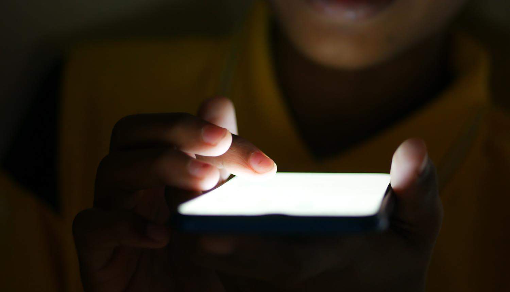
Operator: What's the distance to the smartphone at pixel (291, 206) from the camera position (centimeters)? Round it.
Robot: about 20 centimeters
